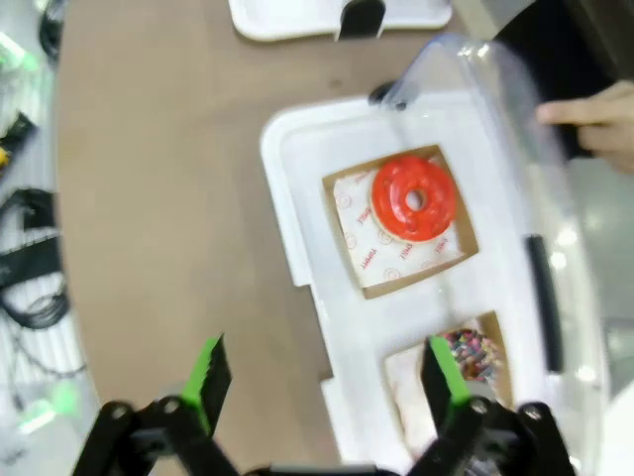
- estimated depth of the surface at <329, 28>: 37.9 centimeters.
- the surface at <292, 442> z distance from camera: 35.1 centimeters.
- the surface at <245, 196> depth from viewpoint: 37.1 centimeters.
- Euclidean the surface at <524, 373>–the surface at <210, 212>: 43.1 centimeters.
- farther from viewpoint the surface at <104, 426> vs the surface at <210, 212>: The surface at <210, 212>.
